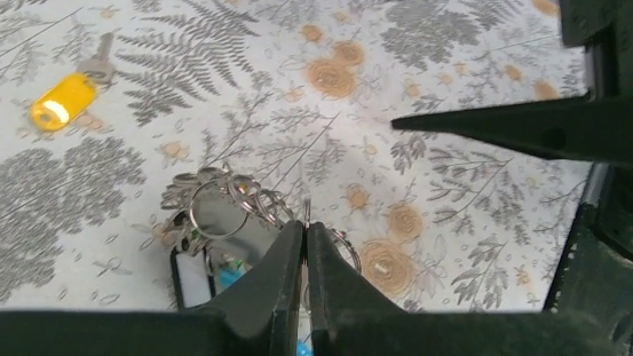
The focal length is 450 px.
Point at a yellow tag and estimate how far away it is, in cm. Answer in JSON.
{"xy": [53, 111], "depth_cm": 28.1}
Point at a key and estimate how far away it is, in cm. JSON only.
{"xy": [96, 65], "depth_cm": 31.7}
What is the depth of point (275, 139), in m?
0.33
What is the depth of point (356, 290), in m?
0.09
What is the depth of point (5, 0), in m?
0.33
